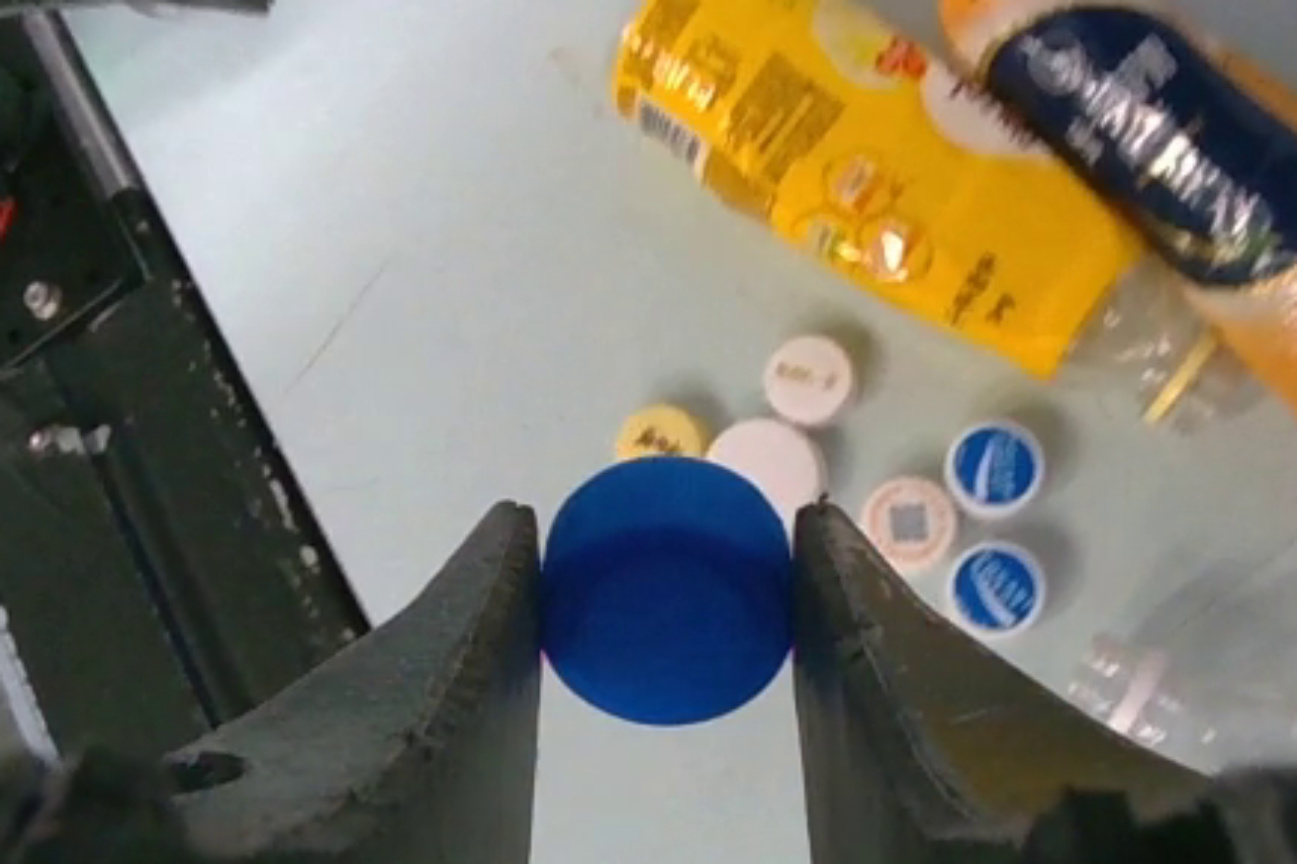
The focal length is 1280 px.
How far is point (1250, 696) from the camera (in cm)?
37.0
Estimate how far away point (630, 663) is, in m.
0.139
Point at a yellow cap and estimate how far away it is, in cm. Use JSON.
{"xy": [660, 429], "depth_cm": 42.5}
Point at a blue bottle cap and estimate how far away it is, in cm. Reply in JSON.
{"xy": [669, 568], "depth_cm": 13.5}
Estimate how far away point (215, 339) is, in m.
0.487
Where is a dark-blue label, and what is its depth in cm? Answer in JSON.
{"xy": [1227, 188], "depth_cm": 35.4}
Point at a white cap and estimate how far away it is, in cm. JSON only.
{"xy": [808, 381], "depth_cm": 41.3}
